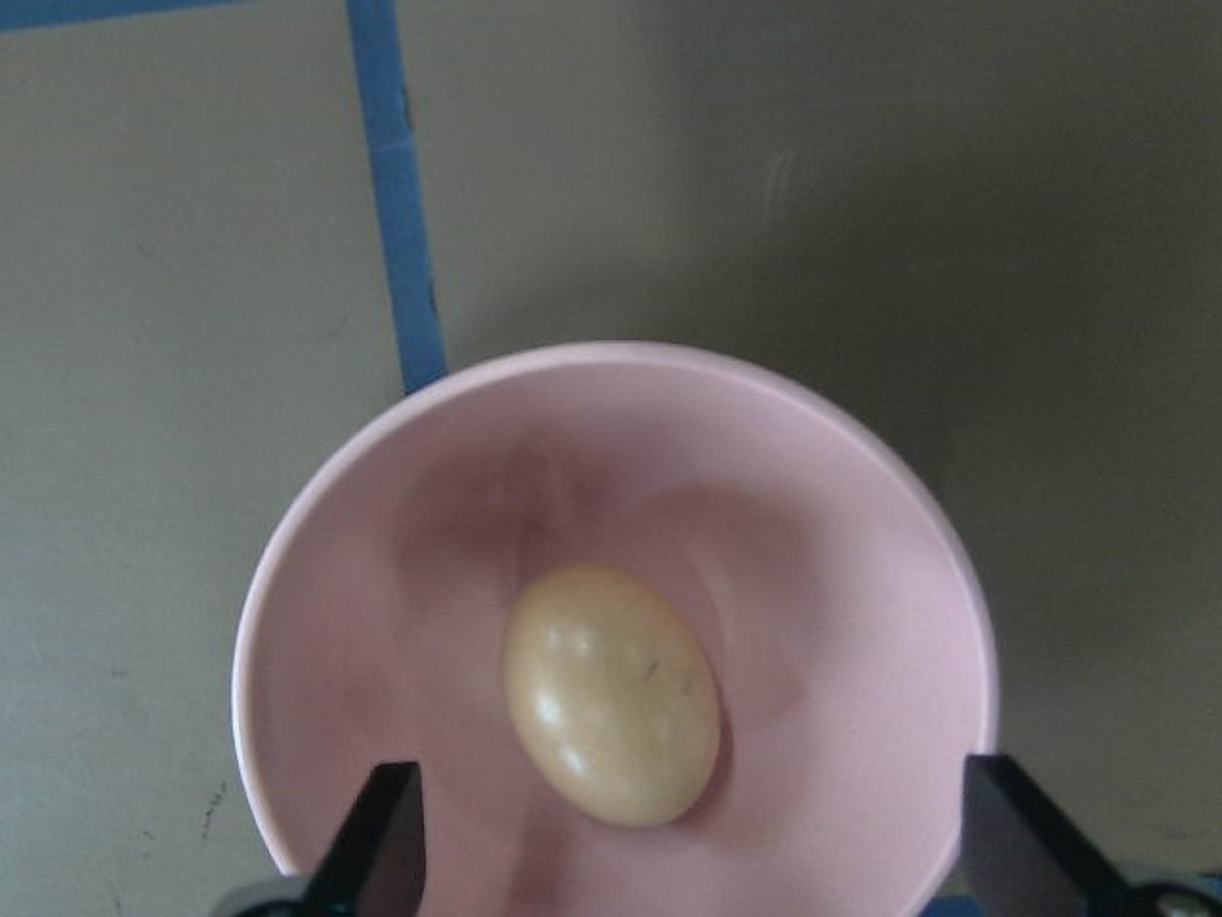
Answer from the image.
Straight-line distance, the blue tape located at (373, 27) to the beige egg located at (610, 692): 148mm.
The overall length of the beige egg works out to 61mm.
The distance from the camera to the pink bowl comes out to 187mm.
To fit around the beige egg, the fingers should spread 43mm.
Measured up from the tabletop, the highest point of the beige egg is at 28mm.
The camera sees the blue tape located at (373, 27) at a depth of 185mm.
